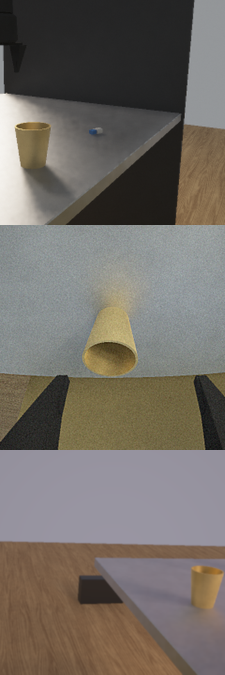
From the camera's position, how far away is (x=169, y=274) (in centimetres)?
26.3

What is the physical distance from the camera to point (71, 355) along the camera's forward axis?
1.261 ft

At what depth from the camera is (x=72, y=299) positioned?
0.982 feet

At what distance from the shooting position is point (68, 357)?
0.390 metres

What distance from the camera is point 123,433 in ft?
2.224

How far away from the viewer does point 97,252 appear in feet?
0.810

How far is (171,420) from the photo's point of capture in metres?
0.694

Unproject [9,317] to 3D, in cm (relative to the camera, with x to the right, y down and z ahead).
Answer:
(-17.9, -3.3, 32.8)

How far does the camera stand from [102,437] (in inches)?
26.38

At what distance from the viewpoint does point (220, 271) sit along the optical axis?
0.251 metres
